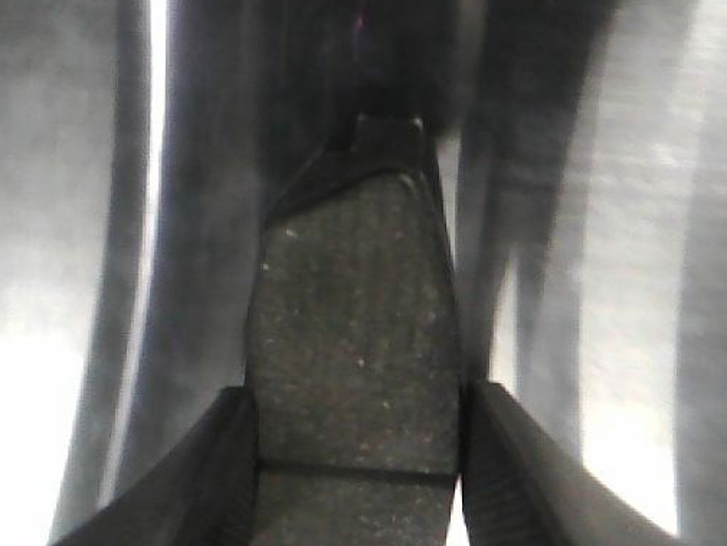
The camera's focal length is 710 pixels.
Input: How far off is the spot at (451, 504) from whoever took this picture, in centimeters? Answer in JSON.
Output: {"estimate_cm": 11.3}
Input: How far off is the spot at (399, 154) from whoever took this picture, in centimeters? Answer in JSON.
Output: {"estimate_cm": 10.9}
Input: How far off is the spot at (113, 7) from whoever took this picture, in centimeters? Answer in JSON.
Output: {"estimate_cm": 12.6}
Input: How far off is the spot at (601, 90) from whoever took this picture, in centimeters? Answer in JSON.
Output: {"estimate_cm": 12.6}
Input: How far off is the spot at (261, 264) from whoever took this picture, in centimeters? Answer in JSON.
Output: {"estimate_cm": 10.6}
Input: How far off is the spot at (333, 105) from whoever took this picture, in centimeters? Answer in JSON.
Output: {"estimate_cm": 13.1}
